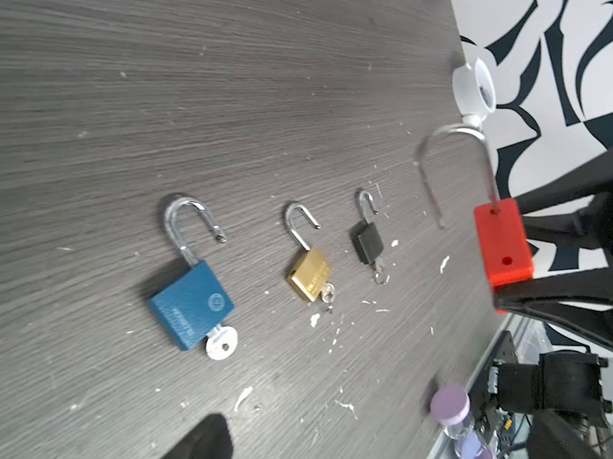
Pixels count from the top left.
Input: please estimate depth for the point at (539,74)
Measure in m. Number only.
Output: 0.584
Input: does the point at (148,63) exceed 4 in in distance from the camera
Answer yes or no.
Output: Yes
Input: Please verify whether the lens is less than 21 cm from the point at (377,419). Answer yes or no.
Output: No
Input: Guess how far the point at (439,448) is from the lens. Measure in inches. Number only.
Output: 14.6
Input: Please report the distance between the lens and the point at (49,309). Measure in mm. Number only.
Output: 191
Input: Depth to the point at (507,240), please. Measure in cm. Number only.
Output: 14.9
